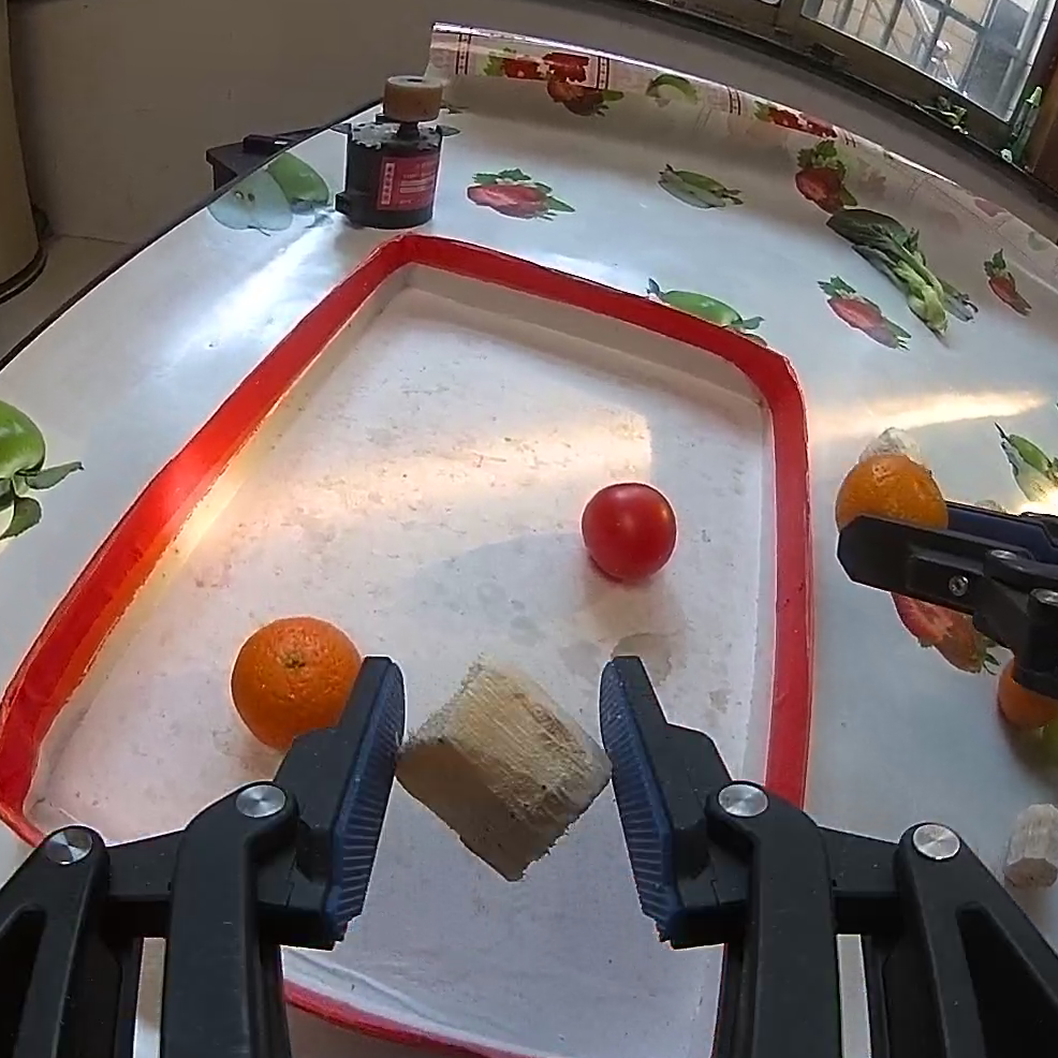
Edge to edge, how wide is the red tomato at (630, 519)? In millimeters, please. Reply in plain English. The estimated width of the red tomato at (630, 519) is 32 millimeters.
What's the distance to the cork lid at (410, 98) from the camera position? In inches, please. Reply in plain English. The estimated depth of the cork lid at (410, 98) from the camera is 12.5 inches.
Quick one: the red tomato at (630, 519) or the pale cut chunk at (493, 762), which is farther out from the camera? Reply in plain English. Between the pale cut chunk at (493, 762) and the red tomato at (630, 519), the one lying at greater depth is the red tomato.
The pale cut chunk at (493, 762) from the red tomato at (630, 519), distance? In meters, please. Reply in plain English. The distance separating the pale cut chunk at (493, 762) and the red tomato at (630, 519) is roughly 0.124 meters.
